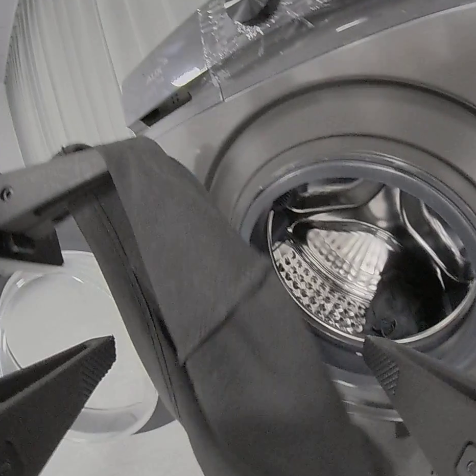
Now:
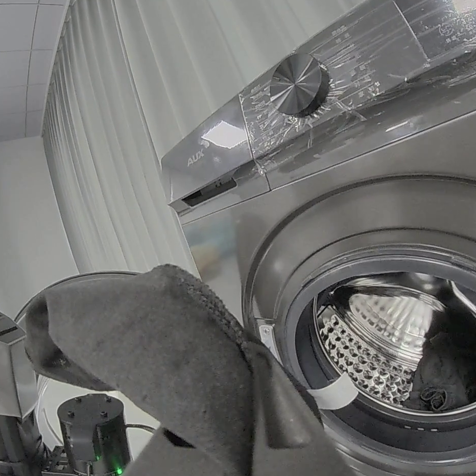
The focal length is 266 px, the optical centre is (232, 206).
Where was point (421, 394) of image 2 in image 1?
[373, 326]
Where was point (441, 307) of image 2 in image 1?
[396, 247]
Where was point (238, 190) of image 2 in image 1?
[193, 103]
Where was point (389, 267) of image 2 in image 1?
[336, 173]
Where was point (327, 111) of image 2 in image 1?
[277, 19]
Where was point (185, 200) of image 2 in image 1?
[143, 120]
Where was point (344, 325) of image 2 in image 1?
[301, 259]
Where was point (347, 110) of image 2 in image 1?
[296, 17]
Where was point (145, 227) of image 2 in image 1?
hidden
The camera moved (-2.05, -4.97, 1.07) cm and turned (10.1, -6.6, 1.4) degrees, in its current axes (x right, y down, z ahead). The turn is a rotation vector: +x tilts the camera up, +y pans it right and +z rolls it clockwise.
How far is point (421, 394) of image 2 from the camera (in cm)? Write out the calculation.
In image 1: (373, 326)
Lens distortion: too large to triangulate
Estimated depth ≈ 35.6 cm
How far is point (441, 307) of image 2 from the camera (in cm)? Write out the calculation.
In image 1: (396, 247)
Lens distortion: too large to triangulate
Estimated depth ≈ 43.6 cm
